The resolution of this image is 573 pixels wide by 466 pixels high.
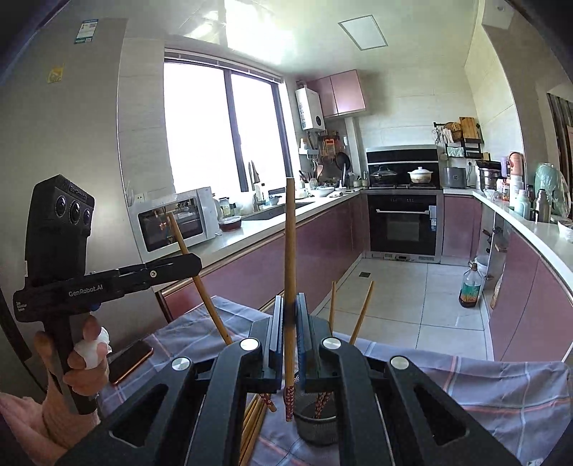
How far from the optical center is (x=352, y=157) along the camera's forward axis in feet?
8.691

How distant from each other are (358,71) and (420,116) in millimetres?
954

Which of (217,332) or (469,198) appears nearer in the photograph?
(217,332)

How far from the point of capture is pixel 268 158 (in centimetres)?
218.0

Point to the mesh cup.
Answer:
[315, 427]

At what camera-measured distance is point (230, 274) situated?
905 millimetres

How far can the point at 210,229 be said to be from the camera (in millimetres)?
984

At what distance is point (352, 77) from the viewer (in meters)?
2.002

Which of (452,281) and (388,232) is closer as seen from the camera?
(452,281)

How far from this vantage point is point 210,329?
488 mm

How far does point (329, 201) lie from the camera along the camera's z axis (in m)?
1.647

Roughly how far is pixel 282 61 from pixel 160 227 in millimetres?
2131

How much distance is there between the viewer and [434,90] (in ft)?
5.580

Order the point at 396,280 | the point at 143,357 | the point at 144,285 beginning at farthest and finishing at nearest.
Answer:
the point at 396,280 > the point at 143,357 > the point at 144,285

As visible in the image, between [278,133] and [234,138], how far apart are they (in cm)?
74.5

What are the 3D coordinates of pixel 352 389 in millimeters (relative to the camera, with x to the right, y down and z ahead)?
(20, 44, 56)

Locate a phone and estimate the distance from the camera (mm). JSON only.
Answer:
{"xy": [131, 360], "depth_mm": 369}

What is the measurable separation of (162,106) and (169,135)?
0.236m

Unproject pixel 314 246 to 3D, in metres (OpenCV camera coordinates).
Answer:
(0.178, -0.014, 1.512)
